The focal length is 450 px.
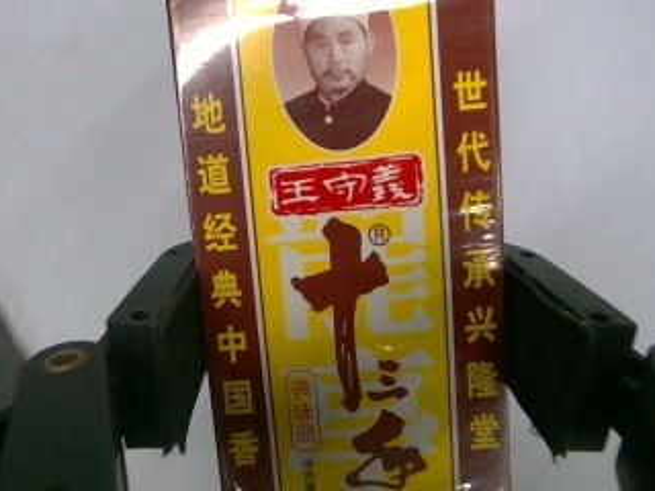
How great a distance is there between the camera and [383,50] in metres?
0.074

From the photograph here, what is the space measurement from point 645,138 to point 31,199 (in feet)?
0.700

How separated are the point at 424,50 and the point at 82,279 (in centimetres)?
13.9

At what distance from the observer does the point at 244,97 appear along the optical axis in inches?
2.90

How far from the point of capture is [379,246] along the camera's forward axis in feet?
0.251

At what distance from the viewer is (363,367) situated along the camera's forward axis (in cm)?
7.8

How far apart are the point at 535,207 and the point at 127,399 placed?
0.439 feet

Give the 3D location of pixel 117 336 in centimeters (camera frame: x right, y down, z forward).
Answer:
(-2.9, 1.3, 6.0)

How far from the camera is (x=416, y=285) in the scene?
7.8cm

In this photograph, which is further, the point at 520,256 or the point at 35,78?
the point at 35,78

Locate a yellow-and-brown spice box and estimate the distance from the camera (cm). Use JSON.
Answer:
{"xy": [346, 254], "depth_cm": 7.6}

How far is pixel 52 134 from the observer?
160 mm

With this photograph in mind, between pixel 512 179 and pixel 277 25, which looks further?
pixel 512 179

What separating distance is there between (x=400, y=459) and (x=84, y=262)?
130mm

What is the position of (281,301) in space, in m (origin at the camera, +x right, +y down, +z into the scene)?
(-0.008, 0.010, 0.077)

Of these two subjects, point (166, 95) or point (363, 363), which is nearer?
point (363, 363)

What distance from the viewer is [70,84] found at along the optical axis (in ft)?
0.529

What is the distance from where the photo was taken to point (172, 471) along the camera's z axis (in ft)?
0.475
